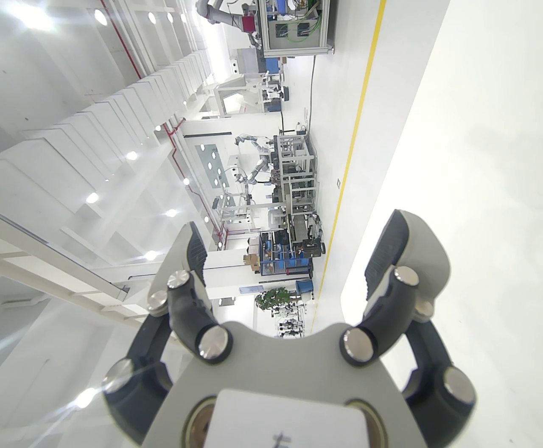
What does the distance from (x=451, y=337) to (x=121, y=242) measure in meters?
5.59

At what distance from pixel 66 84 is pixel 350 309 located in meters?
3.84

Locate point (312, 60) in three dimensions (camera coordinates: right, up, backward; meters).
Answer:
(0.439, 2.679, -3.377)

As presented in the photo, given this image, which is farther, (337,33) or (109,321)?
(109,321)

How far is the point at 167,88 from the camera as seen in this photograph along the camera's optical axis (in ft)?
11.51

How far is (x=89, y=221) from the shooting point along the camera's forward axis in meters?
3.41

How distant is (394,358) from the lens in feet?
1.35

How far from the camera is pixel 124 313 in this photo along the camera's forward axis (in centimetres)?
483.1

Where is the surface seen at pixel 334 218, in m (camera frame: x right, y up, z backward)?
(0.808, -0.152, -3.286)

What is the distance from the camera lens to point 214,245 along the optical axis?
22.001 feet

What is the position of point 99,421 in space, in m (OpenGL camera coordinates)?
(-3.534, -3.966, -3.468)

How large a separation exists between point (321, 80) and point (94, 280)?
18.862 feet

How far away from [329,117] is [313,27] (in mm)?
1094

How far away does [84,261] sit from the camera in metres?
3.56

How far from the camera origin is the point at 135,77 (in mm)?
3078

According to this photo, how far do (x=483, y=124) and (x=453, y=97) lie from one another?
5.4 centimetres

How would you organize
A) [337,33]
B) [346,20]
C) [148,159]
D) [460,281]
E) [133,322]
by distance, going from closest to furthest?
[460,281]
[346,20]
[337,33]
[148,159]
[133,322]

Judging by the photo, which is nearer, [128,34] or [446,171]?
[446,171]

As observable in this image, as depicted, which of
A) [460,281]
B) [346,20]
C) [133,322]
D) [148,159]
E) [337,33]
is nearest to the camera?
[460,281]

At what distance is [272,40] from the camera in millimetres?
2325

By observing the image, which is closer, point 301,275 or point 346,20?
point 346,20

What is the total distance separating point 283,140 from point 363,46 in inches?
98.71

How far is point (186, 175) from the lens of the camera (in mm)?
5994
